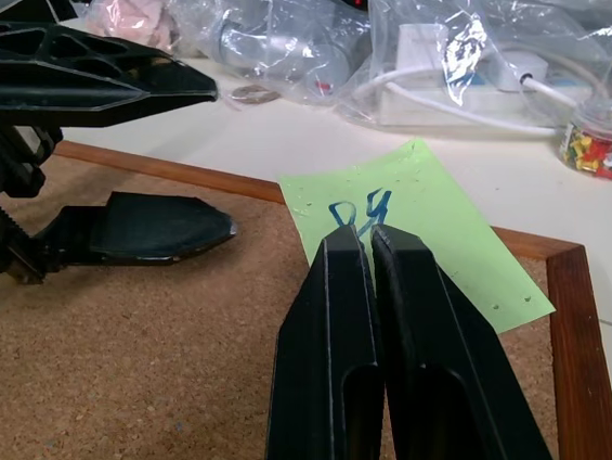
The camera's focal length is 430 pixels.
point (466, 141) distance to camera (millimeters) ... 351
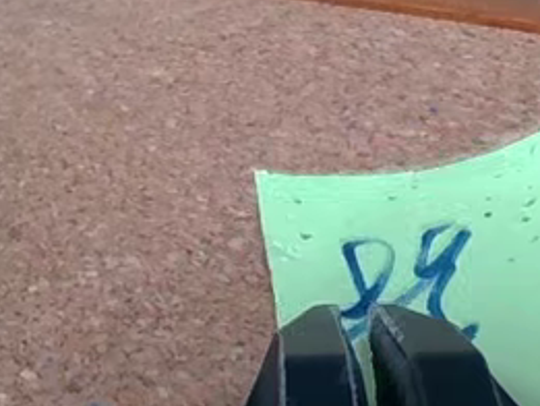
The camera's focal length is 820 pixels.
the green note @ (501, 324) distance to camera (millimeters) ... 118
